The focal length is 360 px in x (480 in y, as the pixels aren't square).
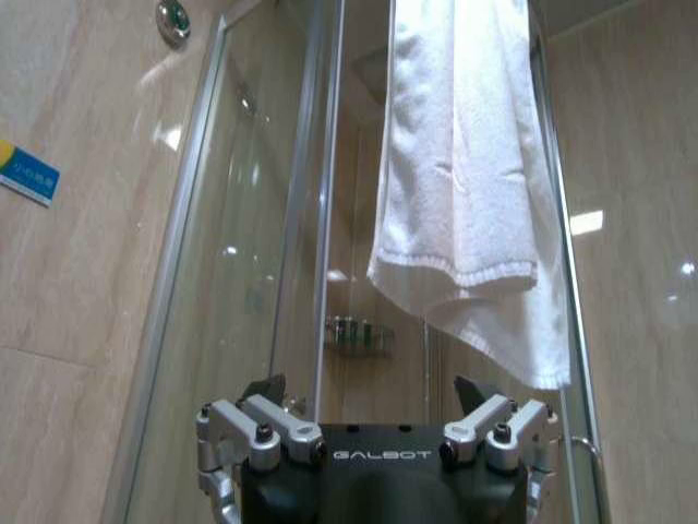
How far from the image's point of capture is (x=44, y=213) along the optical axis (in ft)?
2.171

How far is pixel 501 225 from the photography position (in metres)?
0.528

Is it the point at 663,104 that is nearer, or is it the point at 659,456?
the point at 659,456

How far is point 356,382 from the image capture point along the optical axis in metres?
1.455

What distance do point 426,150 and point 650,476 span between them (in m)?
0.922

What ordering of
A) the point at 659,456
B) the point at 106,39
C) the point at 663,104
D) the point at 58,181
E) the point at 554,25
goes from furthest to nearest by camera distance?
the point at 554,25, the point at 663,104, the point at 659,456, the point at 106,39, the point at 58,181

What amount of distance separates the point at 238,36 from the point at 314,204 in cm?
67.9

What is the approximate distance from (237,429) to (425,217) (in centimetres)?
42.7

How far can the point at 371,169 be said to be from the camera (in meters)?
1.717

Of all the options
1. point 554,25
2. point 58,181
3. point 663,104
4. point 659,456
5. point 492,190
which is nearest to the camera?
point 492,190

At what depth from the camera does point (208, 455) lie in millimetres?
145

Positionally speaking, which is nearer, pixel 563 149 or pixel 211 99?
pixel 211 99

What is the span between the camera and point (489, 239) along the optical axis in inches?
20.84

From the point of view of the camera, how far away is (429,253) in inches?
19.93

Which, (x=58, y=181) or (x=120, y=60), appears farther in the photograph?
(x=120, y=60)

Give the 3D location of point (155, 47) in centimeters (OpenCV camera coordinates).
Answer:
(-50.8, -42.9, 90.5)

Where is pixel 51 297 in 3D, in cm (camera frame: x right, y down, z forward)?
(-56.3, 3.9, 65.7)

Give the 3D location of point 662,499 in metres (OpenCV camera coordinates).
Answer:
(0.782, 0.434, 0.888)

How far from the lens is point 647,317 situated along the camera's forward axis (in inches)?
39.82

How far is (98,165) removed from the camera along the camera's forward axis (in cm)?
75.1

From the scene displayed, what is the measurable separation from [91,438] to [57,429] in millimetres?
58

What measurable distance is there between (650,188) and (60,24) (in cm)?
158.9

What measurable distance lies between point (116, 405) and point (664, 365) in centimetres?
136.6
